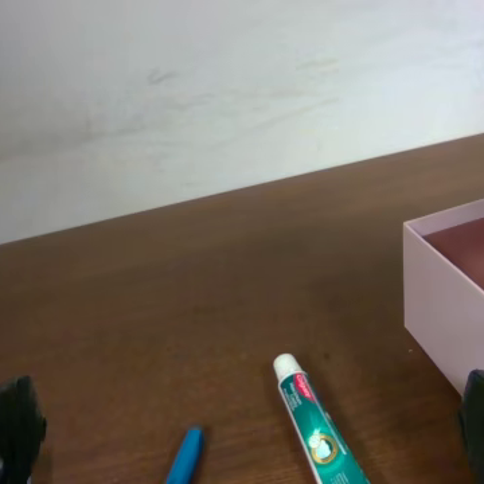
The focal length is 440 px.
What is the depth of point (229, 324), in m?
0.38
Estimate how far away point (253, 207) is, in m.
0.56
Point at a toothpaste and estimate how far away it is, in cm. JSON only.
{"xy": [331, 461], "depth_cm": 23.5}
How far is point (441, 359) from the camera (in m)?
0.29
